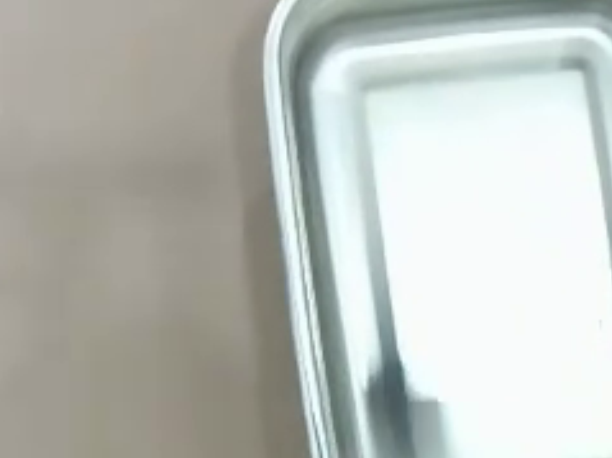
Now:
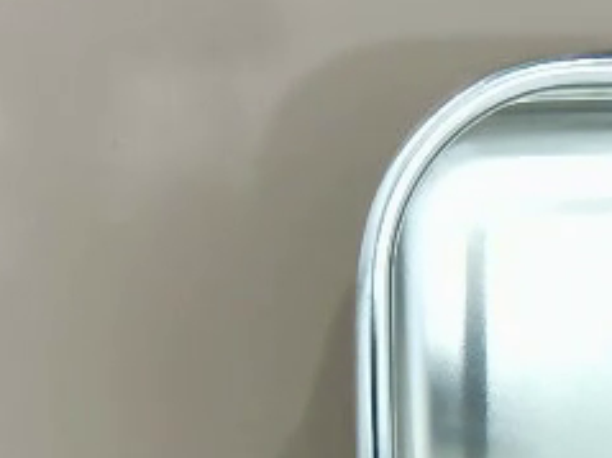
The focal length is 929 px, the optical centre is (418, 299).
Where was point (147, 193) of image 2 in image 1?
[152, 94]
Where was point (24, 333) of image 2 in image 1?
[69, 201]
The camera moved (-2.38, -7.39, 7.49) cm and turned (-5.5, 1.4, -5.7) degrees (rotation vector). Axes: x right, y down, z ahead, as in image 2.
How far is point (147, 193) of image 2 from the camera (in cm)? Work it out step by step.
In image 1: (152, 94)
Lens distortion: too large to triangulate
Depth by eye ≈ 18.7 cm
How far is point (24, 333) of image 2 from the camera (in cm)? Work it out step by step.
In image 1: (69, 201)
Lens distortion: too large to triangulate
Depth by eye ≈ 19.0 cm
